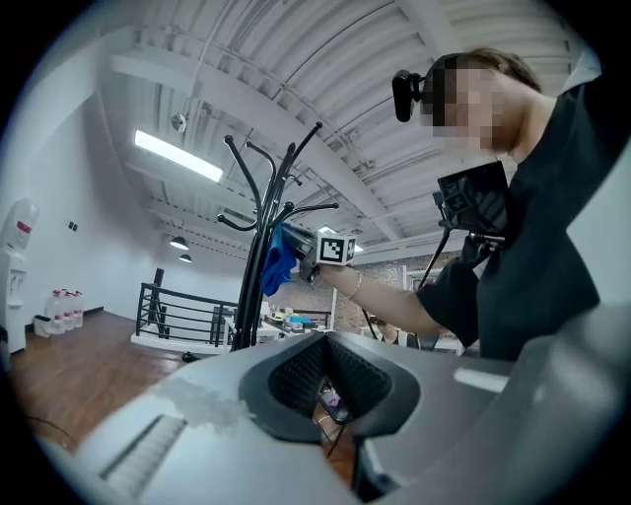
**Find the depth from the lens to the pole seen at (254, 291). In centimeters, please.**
33.3

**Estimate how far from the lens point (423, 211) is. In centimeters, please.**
248.8

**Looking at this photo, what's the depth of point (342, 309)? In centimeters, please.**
409.8

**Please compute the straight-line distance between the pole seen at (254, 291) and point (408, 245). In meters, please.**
3.565

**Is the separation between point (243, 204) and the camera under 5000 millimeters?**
Yes

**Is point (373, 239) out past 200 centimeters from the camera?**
Yes

